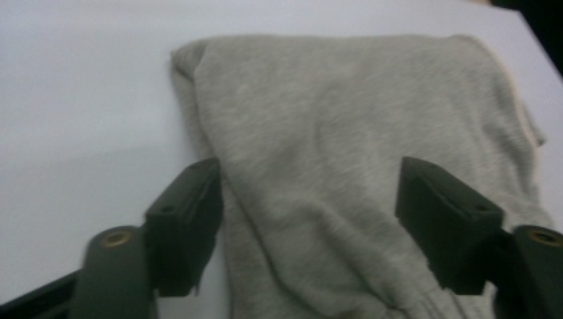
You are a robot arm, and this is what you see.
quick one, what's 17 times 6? 17 times 6 is 102.
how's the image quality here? Soft, slightly blurry and dim.
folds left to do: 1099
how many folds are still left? There are 1099 folds left to do.
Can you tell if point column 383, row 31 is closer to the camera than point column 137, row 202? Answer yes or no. no
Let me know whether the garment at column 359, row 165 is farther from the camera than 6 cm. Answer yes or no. yes
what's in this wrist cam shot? A piece of grey fabric lies on a pale, smooth surface, with dark gripper fingers showing at the lower left and right.
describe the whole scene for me The camera looks past two dark gripper fingers at a grey cloth item on a whitish surface. The fabric is loosely folded, with creases running through its lower part. A dark area shows in the top right corner.
